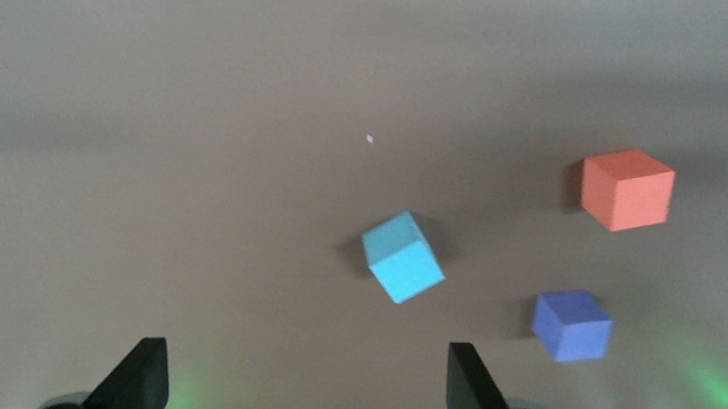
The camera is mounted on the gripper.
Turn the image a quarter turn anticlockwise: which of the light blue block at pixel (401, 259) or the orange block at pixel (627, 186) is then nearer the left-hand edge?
The orange block.
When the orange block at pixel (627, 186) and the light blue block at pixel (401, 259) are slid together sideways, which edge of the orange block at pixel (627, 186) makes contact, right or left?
Left.
